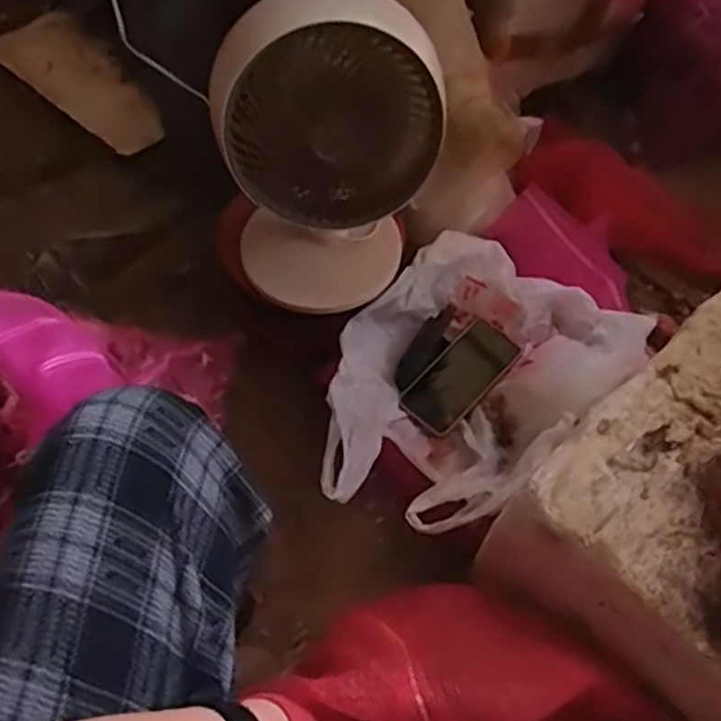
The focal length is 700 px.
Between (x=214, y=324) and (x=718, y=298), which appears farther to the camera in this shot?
(x=214, y=324)

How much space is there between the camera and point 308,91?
69.1 cm

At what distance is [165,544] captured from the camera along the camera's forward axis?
18.37 inches

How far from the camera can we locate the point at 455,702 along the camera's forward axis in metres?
0.520

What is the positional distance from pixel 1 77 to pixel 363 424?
1084 millimetres

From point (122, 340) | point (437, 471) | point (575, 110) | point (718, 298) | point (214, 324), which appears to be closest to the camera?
point (718, 298)

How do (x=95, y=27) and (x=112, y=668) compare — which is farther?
(x=95, y=27)

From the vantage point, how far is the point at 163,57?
1.056m

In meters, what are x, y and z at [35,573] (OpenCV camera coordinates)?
(-0.198, 0.130, 0.433)

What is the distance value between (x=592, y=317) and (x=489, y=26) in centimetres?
52.0

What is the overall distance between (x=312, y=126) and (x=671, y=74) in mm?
919

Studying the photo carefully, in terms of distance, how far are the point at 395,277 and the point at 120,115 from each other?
0.740m

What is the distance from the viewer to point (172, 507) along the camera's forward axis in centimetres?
47.7

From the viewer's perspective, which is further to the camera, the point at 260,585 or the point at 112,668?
the point at 260,585

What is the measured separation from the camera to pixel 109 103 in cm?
138.8

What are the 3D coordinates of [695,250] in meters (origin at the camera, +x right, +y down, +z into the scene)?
(0.552, -0.182, 1.148)

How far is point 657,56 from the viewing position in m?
1.315

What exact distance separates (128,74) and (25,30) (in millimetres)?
277

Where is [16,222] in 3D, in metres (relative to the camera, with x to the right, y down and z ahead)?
(-0.610, -0.244, 1.274)

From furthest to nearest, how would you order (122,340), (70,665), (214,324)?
(214,324) → (122,340) → (70,665)

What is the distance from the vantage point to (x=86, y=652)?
1.373 ft

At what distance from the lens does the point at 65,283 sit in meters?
1.214

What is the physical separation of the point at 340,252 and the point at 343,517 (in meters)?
0.351
